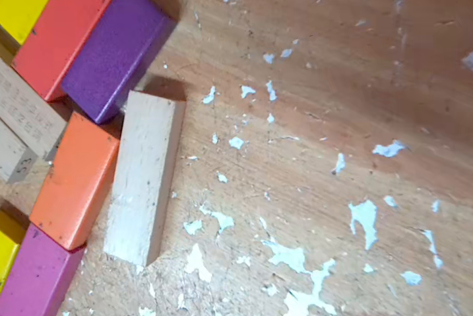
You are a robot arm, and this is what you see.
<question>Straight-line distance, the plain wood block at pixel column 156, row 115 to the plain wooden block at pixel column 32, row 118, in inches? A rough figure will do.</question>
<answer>3 in</answer>
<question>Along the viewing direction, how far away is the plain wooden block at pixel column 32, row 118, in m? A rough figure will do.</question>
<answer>0.23 m</answer>
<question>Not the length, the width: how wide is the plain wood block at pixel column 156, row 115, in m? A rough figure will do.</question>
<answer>0.03 m</answer>
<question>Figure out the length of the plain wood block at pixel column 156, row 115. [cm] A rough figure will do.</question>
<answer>7 cm</answer>
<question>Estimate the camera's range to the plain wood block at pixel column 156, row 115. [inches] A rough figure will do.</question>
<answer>8 in</answer>
